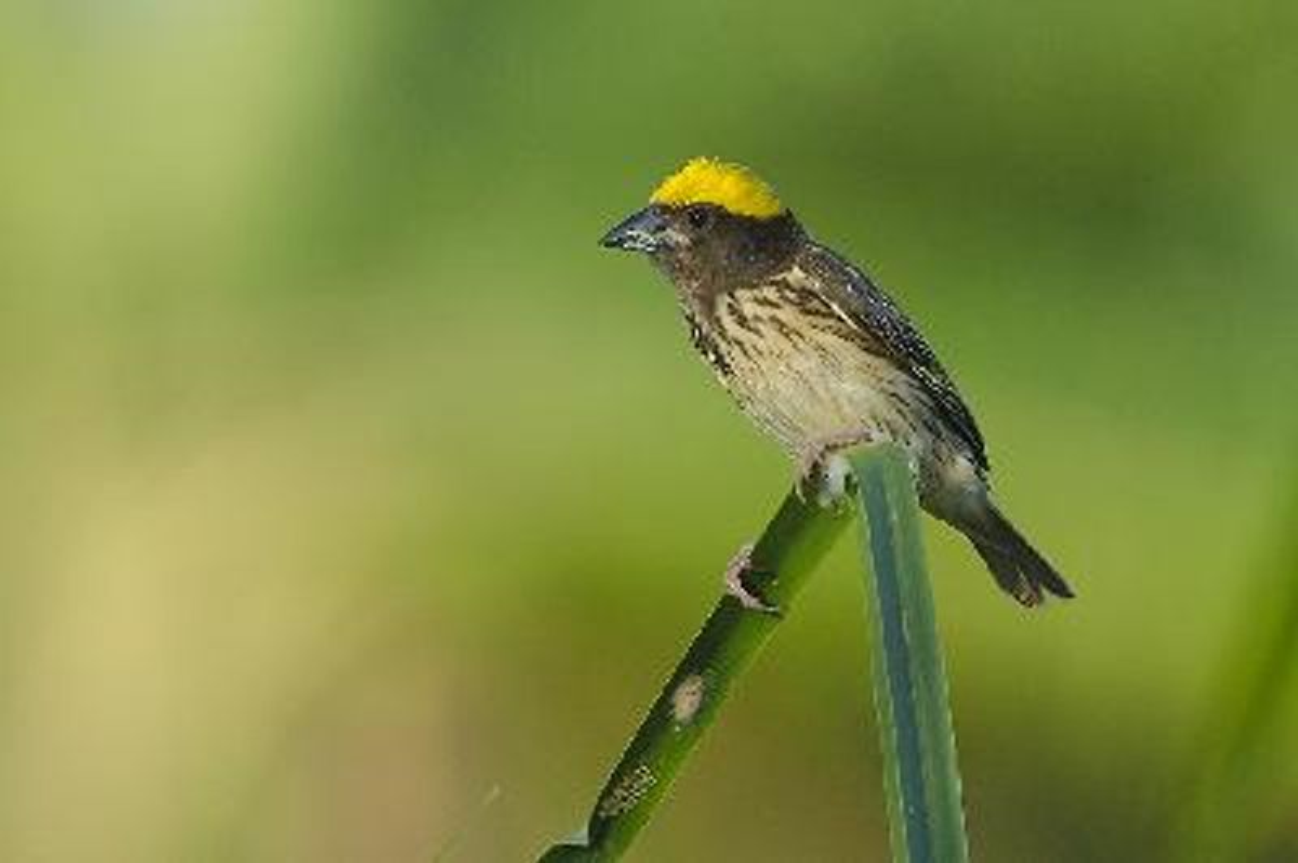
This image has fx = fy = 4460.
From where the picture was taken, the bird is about 981 mm away.
